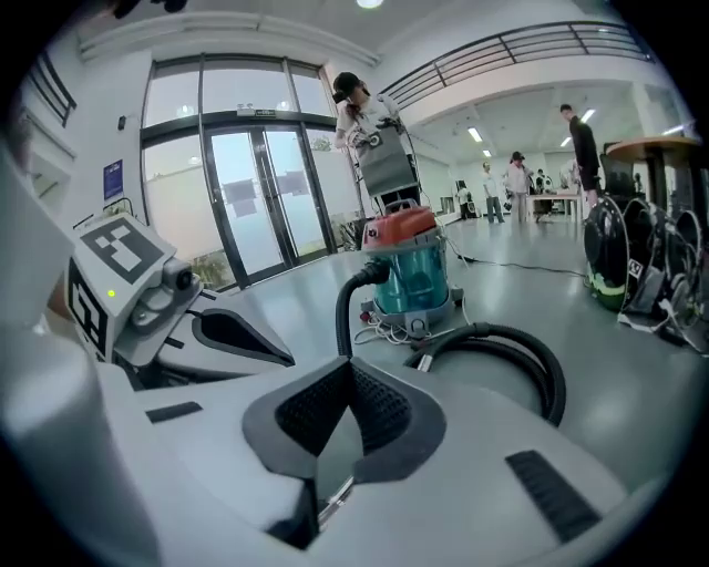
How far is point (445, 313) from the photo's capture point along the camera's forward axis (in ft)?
1.822

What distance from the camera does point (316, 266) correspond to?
2402 mm

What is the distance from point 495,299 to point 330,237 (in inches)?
104.90

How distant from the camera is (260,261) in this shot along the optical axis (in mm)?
2333

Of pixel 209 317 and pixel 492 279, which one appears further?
pixel 492 279

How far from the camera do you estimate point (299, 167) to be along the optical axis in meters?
2.498

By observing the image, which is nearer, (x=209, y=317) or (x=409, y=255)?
(x=209, y=317)

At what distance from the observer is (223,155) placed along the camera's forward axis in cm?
174.6

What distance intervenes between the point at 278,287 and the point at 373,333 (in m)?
1.436

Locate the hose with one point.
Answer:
[521, 348]

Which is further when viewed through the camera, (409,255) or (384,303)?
(384,303)

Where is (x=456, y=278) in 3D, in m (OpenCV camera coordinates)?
(0.647, 0.008, 0.906)

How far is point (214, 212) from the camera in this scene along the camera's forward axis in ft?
5.962

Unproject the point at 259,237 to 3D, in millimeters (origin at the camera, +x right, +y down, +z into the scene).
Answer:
(-1322, -587, 2286)

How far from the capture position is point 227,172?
1.841 m

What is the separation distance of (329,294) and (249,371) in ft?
3.700

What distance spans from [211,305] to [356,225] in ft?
9.040

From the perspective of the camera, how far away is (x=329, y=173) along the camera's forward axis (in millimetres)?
2837
